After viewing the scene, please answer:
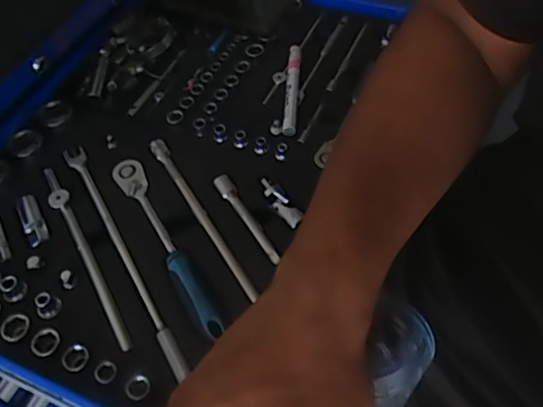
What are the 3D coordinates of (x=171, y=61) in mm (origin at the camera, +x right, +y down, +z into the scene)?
(-129, -182, 695)

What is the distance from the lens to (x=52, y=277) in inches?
20.10

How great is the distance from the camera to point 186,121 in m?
0.619

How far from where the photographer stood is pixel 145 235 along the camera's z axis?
53.8 centimetres

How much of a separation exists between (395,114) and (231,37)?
1.418 ft

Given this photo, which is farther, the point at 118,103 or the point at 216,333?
the point at 118,103

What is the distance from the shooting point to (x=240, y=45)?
2.271 ft

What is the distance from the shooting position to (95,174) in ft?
1.951

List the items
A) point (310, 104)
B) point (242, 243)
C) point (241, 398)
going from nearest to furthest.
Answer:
point (241, 398)
point (242, 243)
point (310, 104)

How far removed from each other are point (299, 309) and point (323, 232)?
1.91 inches

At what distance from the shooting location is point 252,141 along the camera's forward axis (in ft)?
1.962

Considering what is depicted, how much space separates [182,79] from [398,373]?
48.2cm

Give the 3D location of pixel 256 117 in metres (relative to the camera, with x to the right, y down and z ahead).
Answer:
(-0.017, -0.099, 0.619)

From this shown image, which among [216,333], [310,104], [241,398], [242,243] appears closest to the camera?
[241,398]

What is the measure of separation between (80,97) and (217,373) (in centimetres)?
51.6

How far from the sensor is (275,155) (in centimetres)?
58.1

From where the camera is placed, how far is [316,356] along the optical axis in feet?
0.777

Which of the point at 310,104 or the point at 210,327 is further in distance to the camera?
the point at 310,104

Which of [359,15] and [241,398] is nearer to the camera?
[241,398]

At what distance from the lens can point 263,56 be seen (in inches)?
26.62

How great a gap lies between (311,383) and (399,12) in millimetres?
615

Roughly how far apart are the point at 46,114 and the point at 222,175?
238mm

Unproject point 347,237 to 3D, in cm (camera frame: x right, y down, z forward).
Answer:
(3.8, 1.7, 27.0)
